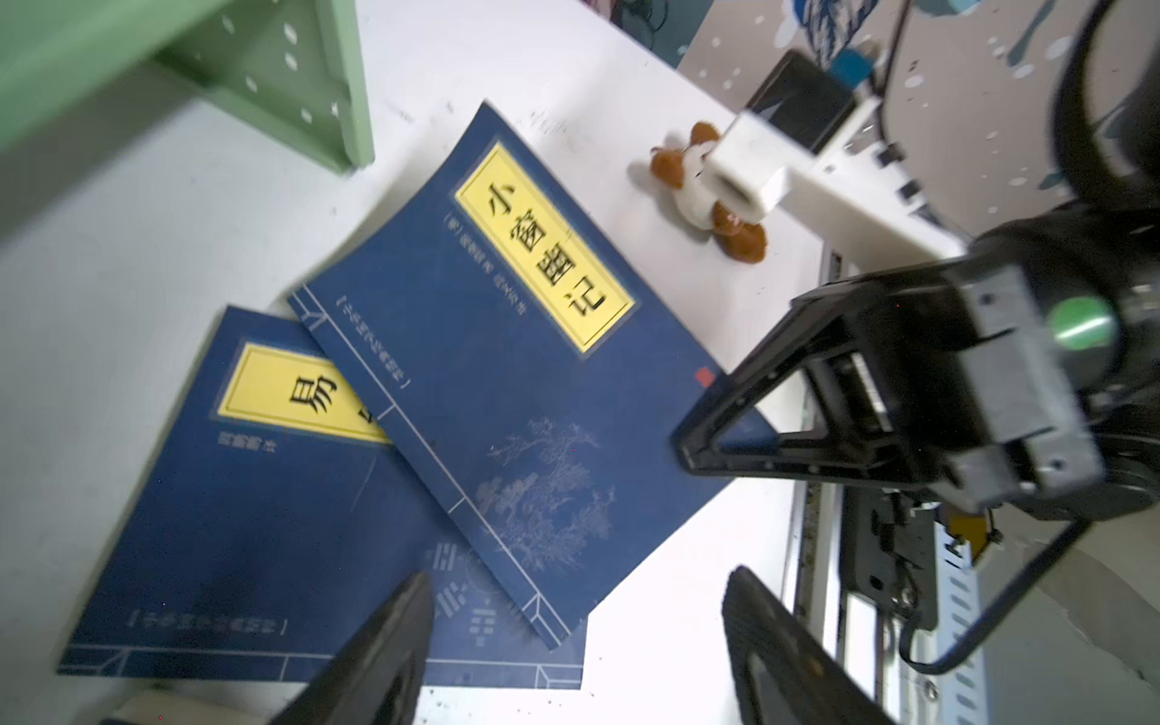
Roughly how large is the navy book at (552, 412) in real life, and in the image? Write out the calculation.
Actual span ≈ 18.0 cm
Edges: (386, 223), (664, 540)
Span in pixels = √((664 − 386)² + (540 − 223)²) = 422 px
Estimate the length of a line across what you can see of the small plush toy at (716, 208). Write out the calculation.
Actual span ≈ 9.6 cm
Edges: (683, 149), (748, 263)
Span in pixels = √((748 − 683)² + (263 − 149)²) = 131 px
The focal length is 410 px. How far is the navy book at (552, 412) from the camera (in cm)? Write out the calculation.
Distance = focal length × actual span / span in pixels = 410 × 18.0 / 422 = 17.5 cm
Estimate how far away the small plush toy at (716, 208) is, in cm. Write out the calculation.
Distance = focal length × actual span / span in pixels = 410 × 9.6 / 131 = 30.0 cm
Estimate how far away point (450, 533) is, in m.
0.183
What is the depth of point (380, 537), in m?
0.173
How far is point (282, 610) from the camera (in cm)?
15.6
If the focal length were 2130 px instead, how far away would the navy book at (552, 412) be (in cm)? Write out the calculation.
Distance = focal length × actual span / span in pixels = 2130 × 18.0 / 422 = 90.9 cm
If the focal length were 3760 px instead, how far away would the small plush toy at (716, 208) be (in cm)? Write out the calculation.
Distance = focal length × actual span / span in pixels = 3760 × 9.6 / 131 = 275.5 cm
